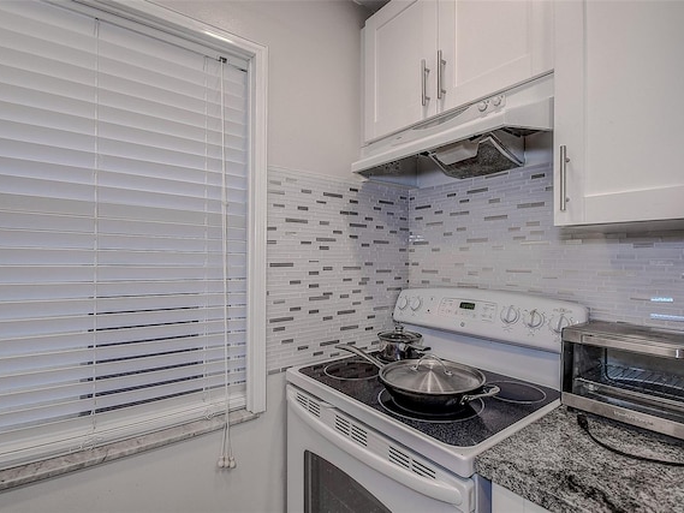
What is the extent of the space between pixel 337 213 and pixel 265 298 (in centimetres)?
47

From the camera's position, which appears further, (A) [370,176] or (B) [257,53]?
(A) [370,176]

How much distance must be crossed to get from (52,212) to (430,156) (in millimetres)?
1170

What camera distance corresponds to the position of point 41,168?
102 cm

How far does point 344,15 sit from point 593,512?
1.81m

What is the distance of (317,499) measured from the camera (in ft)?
4.01

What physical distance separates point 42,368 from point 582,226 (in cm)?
150

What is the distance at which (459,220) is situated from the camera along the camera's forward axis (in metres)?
1.54

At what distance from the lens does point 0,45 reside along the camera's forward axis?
977 millimetres

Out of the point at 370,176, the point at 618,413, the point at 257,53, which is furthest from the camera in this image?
the point at 370,176

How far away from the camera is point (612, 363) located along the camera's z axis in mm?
1033

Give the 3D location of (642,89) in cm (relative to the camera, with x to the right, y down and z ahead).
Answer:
(67, -37, 78)

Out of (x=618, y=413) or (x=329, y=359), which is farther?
(x=329, y=359)

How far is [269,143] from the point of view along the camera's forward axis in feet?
4.47

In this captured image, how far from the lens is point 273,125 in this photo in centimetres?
137

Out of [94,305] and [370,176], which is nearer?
[94,305]

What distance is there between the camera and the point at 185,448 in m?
1.18

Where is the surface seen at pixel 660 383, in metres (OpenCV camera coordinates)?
(0.84, 0.33, 0.92)

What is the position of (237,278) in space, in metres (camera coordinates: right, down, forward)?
(-0.37, 0.08, 1.33)

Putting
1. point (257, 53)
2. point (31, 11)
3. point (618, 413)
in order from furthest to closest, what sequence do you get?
point (257, 53) → point (31, 11) → point (618, 413)

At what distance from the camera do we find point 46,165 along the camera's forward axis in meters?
1.03

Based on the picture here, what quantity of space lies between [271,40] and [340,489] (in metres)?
1.56

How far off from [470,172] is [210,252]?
3.32 ft
